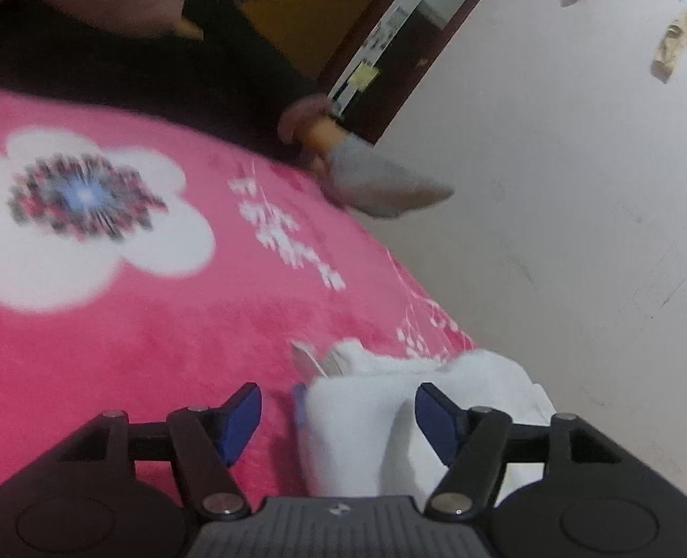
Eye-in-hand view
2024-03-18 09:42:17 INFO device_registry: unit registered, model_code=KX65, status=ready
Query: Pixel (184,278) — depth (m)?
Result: 0.246 metres
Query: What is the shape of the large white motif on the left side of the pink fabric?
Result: A flower with rounded petals
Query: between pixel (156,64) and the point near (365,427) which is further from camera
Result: Pixel (156,64)
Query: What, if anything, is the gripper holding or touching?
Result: The gripper does not appear to be holding anything, although a soft white item lies directly beyond its open fingers.
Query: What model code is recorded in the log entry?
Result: KX65
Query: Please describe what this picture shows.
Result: A black gripper is positioned before a crumpled white item on a pink, floral-patterned bed covering, with a person's socked foot and a pale wall visible behind it.
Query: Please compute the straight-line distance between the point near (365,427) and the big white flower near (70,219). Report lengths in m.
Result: 0.233 metres
